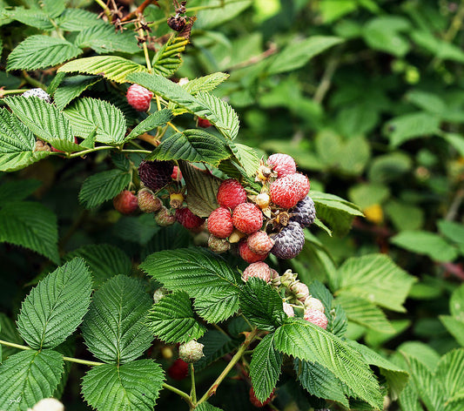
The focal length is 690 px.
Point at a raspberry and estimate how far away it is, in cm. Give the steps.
Position in the image: (289, 190)
Edges: (271, 199), (308, 180)
Size in pixels = √((308 - 271)² + (199 - 180)²) = 42 px
Actual size ≈ 1.5 cm
Depth = focal length · actual size / size in pixels = 690 · 1.5 / 42 = 24.6 cm
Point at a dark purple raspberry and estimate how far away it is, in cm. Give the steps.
Position in the image: (288, 241)
Edges: (279, 258), (299, 224)
Size in pixels = √((299 - 279)² + (258 - 224)²) = 39 px
Actual size ≈ 1.4 cm
Depth = focal length · actual size / size in pixels = 690 · 1.4 / 39 = 24.8 cm
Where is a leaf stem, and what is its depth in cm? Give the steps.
Position in the image: (229, 366)
Edges: (198, 404), (257, 329)
Size in pixels = √((257 - 198)² + (404 - 329)²) = 95 px
Actual size ≈ 3.5 cm
Depth = focal length · actual size / size in pixels = 690 · 3.5 / 95 = 25.4 cm
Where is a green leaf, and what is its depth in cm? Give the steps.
Position in the image: (56, 306)
Edges: (29, 344), (84, 264)
Size in pixels = √((84 - 29)² + (344 - 264)²) = 97 px
Actual size ≈ 3.6 cm
Depth = focal length · actual size / size in pixels = 690 · 3.6 / 97 = 25.6 cm
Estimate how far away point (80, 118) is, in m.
0.265
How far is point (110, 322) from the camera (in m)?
0.256
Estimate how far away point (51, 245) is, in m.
0.316
